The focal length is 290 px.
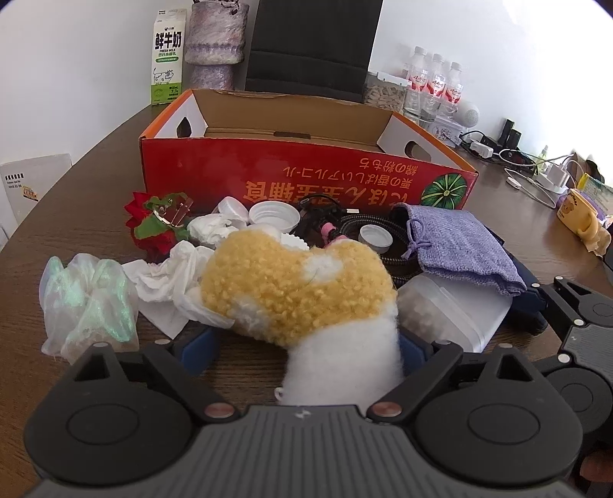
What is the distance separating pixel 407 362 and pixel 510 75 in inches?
39.13

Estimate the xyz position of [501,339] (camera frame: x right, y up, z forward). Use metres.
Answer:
(0.163, -0.069, 0.188)

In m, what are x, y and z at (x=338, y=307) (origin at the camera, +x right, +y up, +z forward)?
(0.015, -0.023, 0.126)

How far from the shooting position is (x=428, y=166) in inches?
9.46

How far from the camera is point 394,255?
9.29 inches

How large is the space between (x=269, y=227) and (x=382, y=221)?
0.135 meters

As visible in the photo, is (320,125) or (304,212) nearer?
(304,212)

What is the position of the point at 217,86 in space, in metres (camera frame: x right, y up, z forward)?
(-0.186, 0.367, 0.520)

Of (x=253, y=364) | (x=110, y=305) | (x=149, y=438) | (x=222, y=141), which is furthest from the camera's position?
(x=222, y=141)

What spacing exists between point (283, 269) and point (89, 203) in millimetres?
236

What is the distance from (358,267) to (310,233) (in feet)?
0.301

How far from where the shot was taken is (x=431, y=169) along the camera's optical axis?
244 millimetres

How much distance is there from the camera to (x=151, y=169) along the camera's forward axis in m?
0.200

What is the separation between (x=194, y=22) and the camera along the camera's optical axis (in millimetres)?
406

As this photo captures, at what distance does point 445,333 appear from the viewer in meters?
0.142

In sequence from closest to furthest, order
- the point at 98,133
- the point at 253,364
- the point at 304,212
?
1. the point at 253,364
2. the point at 304,212
3. the point at 98,133

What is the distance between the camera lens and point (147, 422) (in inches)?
1.93

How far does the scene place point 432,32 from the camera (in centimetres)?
52.8

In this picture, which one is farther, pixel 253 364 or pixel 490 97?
pixel 490 97

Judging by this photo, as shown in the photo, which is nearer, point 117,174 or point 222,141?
point 222,141

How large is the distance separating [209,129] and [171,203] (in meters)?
0.256

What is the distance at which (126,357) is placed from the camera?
3.25 inches

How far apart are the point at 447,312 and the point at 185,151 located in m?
0.212
